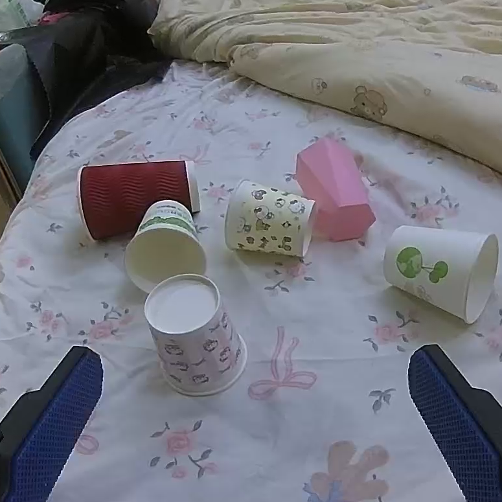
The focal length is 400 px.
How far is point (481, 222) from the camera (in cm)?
34.0
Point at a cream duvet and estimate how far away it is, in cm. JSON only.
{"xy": [498, 81], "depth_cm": 41.8}
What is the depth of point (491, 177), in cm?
38.8
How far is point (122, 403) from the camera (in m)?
0.281
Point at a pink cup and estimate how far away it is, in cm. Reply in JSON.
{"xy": [333, 188], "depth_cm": 36.9}
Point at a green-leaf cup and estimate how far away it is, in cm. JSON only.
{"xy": [168, 243], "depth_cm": 33.6}
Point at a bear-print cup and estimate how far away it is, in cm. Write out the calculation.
Position in the image: (268, 220)
Edges: (226, 214), (312, 224)
Size in the image = √((312 - 226)² + (224 - 214)²) = 87 px
Actual size ≈ 7.6 cm
Depth = focal length × actual size / size in the image = 400 × 7.6 / 87 = 34.9 cm
